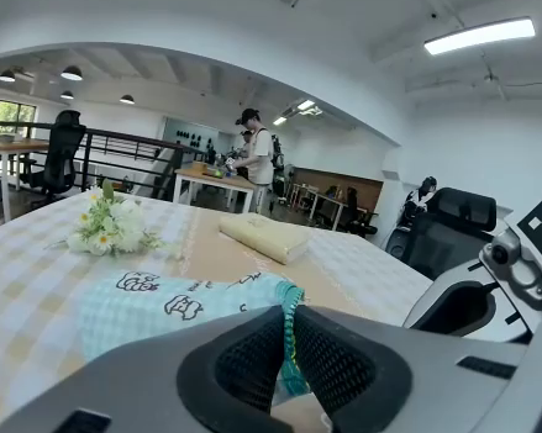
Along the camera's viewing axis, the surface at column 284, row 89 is 253 centimeters out.
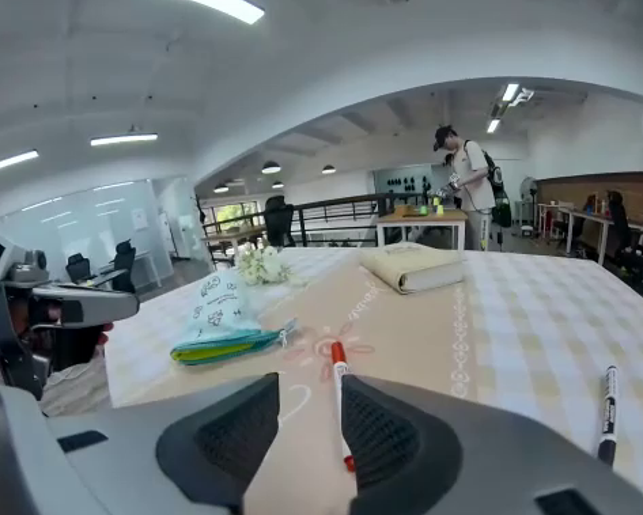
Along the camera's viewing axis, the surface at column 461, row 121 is 392 centimeters out.
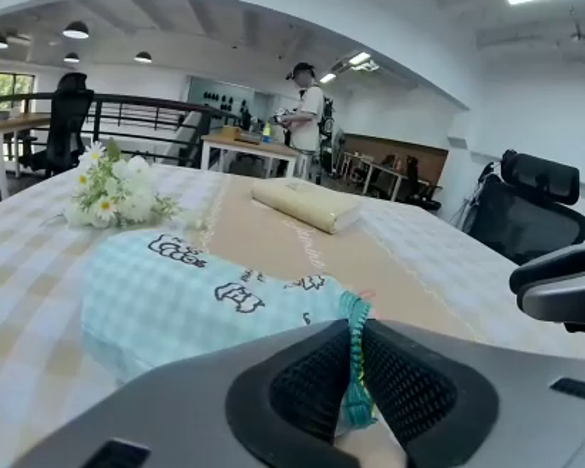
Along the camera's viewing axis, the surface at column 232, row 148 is 173 centimeters out.
